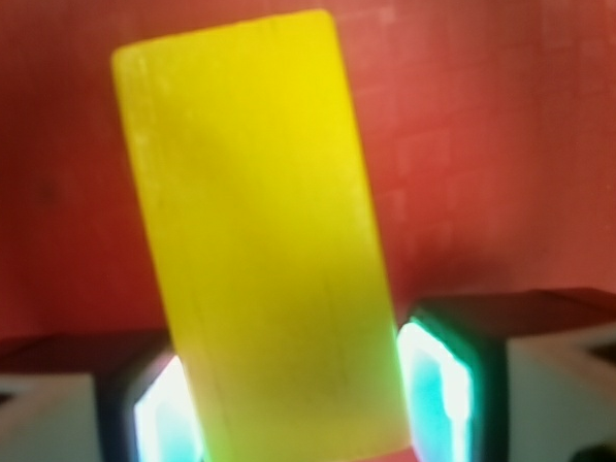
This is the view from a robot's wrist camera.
In the actual world, the point at (286,454) is how far from the point at (381,6)?
(A) 19.6 cm
(B) 13.1 cm
(C) 8.8 cm
(D) 5.9 cm
=> C
The point at (381,6) — depth?
(A) 2.0 cm
(B) 6.3 cm
(C) 3.5 cm
=> B
Looking at this photo, what's the depth of the point at (39,106)?
(A) 1.4 cm
(B) 5.9 cm
(C) 2.9 cm
=> B
